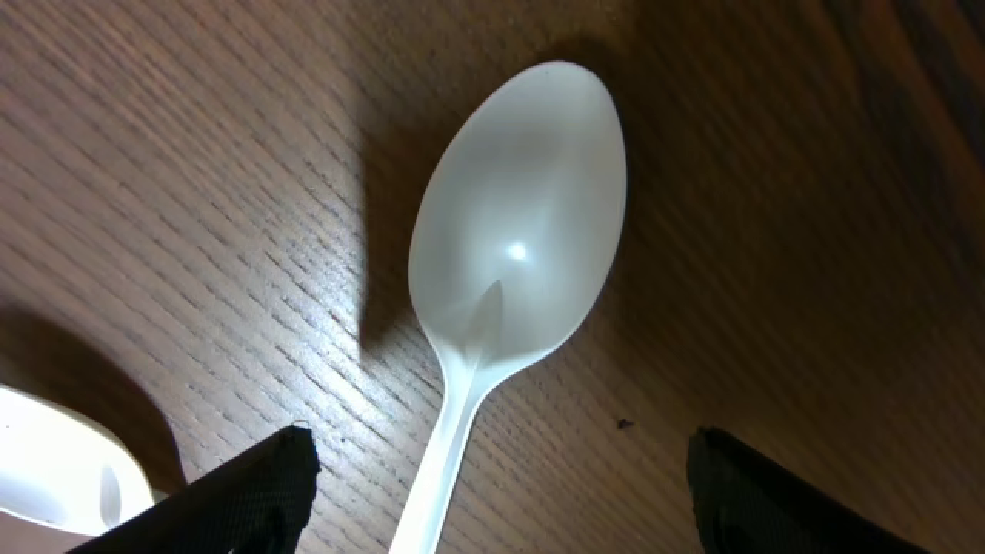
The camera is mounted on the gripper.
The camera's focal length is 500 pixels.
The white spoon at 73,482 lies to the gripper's left.
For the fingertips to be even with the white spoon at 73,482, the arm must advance 0.5 inches.
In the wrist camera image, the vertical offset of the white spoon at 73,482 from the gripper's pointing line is 0.9 inches down.
